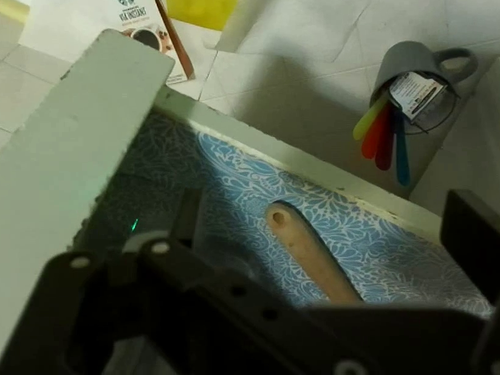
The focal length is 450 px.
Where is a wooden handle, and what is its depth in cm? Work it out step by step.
Location: (294, 233)
Edge pixels: (300, 265), (325, 245)
Apparent size = √((325 - 300)² + (265 - 245)²) = 32 px
Physical size ≈ 2.3 cm
Distance from the camera = focal length · physical size / apparent size = 450 · 2.3 / 32 = 32.3 cm
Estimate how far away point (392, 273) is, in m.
0.34
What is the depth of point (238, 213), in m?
0.33
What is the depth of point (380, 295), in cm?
36.5
